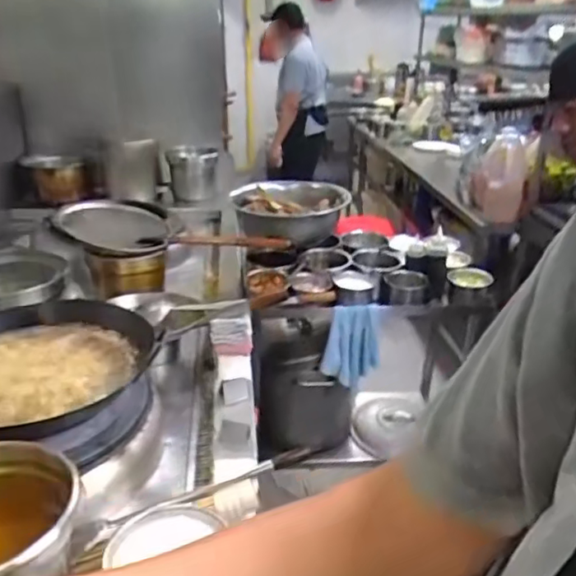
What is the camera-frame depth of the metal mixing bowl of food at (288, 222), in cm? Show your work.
Opposite edges: (229, 198), (351, 198)
Real size parallel to the image plane ≈ 35.1 cm
Apparent size = 351 − 229 = 122 px
Focal length ≈ 590 px
Depth = focal length × real size ÷ apparent size = 590 × 35.1 ÷ 122 = 169.7 cm
